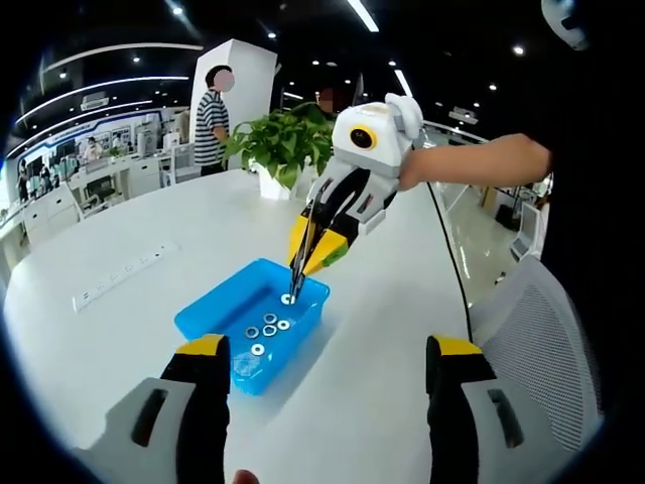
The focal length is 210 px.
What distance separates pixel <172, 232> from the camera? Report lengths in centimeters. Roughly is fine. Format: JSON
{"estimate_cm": 44}
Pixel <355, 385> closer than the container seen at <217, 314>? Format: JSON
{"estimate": true}
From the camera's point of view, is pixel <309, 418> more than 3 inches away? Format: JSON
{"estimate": true}
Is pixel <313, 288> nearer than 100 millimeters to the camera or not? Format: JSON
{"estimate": false}
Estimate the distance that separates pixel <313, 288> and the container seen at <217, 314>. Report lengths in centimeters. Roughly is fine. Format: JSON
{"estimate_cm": 14}
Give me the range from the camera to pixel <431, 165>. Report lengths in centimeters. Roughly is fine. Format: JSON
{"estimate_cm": 24}
